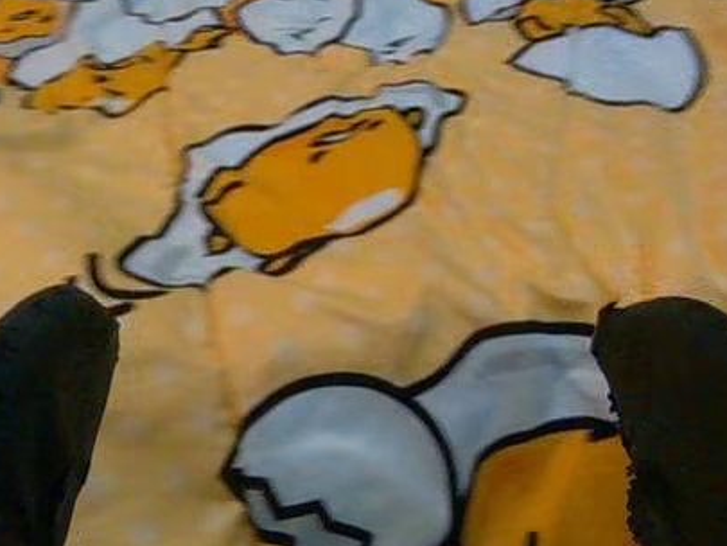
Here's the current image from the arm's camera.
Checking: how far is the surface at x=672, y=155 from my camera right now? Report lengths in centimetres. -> 41.2 centimetres
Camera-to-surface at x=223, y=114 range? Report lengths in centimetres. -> 47.8 centimetres
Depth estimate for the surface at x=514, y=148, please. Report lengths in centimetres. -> 42.5 centimetres
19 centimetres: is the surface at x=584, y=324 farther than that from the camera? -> yes
